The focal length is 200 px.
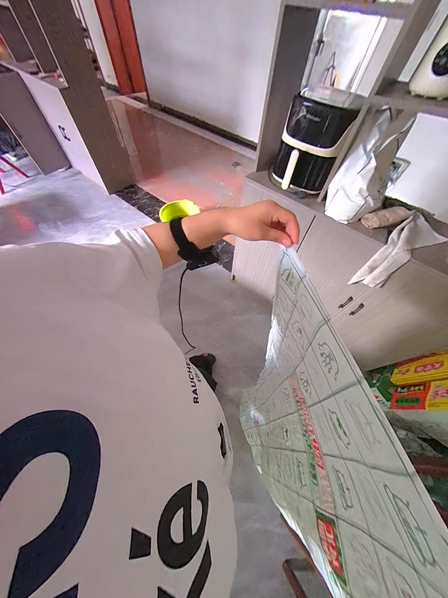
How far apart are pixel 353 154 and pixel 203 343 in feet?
4.206

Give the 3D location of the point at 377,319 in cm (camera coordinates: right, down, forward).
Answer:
(77.7, 10.5, 98.6)

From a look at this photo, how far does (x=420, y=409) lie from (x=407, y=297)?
0.538m

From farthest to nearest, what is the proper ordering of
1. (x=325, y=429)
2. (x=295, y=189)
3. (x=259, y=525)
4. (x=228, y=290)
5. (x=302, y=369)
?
(x=228, y=290)
(x=259, y=525)
(x=295, y=189)
(x=302, y=369)
(x=325, y=429)

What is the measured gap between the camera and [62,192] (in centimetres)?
199.5

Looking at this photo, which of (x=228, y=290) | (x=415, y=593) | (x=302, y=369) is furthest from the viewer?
(x=228, y=290)

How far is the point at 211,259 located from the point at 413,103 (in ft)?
2.725

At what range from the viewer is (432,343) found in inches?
34.83

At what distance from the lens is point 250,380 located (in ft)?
4.388

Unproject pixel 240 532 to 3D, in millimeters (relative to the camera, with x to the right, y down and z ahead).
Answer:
(83, 1171, 979)

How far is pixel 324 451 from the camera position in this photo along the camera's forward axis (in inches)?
13.34

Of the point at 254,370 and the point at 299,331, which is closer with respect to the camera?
the point at 299,331

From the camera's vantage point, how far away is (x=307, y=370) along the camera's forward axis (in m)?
0.362

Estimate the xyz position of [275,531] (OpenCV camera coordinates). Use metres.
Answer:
(0.256, 1.156, 0.969)

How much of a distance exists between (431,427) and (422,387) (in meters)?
0.185

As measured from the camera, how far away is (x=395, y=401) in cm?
102.7

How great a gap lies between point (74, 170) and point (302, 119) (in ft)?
7.823

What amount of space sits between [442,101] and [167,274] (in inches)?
63.23

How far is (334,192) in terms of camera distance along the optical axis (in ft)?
2.667

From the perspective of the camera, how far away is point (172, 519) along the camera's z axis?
15.3cm

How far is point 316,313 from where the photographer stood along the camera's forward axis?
0.893 feet

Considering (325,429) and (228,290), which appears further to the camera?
(228,290)

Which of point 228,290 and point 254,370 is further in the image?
point 228,290
